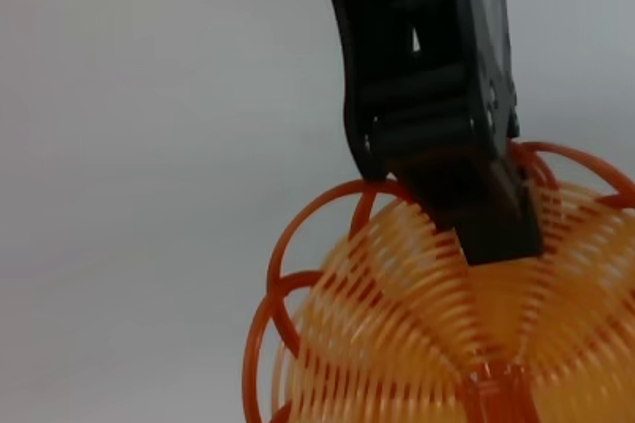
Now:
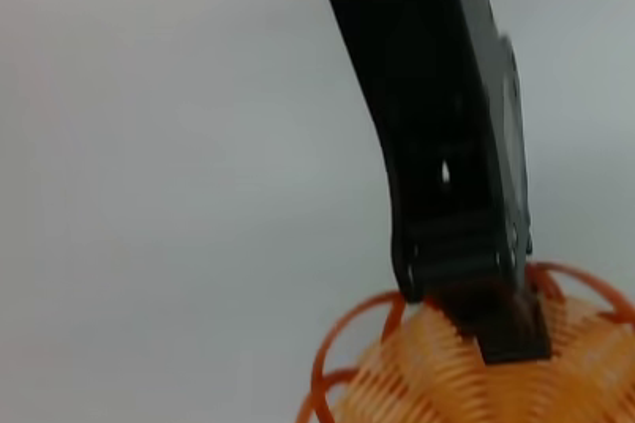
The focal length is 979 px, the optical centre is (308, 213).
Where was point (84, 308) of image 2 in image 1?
[43, 233]
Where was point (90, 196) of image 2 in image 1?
[47, 112]
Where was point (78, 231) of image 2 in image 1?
[34, 150]
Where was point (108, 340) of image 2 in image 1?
[69, 266]
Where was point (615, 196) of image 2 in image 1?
[618, 93]
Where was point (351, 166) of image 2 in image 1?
[329, 71]
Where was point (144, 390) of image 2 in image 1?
[109, 318]
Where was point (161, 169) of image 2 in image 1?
[123, 81]
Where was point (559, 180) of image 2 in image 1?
[557, 78]
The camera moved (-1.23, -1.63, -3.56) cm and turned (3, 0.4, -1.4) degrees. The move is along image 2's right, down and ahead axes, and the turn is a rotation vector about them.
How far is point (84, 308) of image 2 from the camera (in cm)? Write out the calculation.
Same point in image 1: (43, 233)
Lens distortion: small
Without the rotation = (43, 233) rotated by (-3, -0.4, 1.4) degrees = (34, 278)
Shift in x = 34 - 84 = -50 px
Pixels from centre = 34 - 308 = -274 px
Depth = (focal length × move right - pixels from centre × move ahead) / shift = (979 × (-1.23) - (-274) × (-3.56)) / (-50) = (-1204.17 - 975.44) / (-50) = -2179.61 / (-50) = 43.6 cm
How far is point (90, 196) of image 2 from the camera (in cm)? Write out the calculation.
Same point in image 1: (47, 112)
Lens distortion: small
Without the rotation = (47, 112) rotated by (-3, -0.4, 1.4) degrees = (43, 157)
Shift in x = 43 - 90 = -47 px
Pixels from centre = 43 - 308 = -265 px
Depth = (focal length × move right - pixels from centre × move ahead) / shift = (979 × (-1.23) - (-265) × (-3.56)) / (-47) = (-1204.17 - 943.4) / (-47) = -2147.57 / (-47) = 45.7 cm
